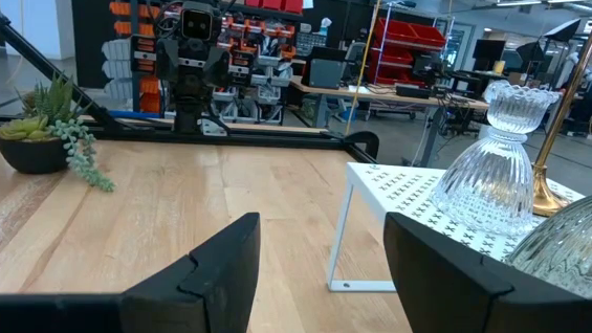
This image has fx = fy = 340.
Checking: how far is pixel <29, 8> from the shelf at <412, 199>?
a. 5.35 m
b. 1.93 m
c. 3.22 m
d. 8.91 m

a

How far off is the shelf at <412, 199> from whoever took this picture?
a. 0.12 m
b. 0.56 m
c. 0.26 m

c

What's the z-distance of pixel <500, 285> from the camera?
a. 0.03 m
b. 0.06 m

b

